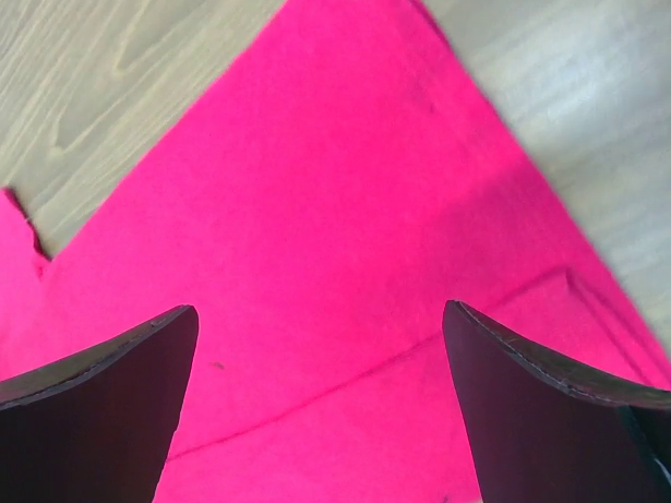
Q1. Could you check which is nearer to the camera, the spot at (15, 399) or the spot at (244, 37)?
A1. the spot at (15, 399)

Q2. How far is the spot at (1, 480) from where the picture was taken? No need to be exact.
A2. 6 centimeters

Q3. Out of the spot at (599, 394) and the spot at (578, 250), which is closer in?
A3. the spot at (599, 394)

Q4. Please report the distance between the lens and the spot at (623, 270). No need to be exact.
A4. 22 centimeters

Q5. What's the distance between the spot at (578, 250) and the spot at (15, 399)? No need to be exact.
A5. 24 centimeters

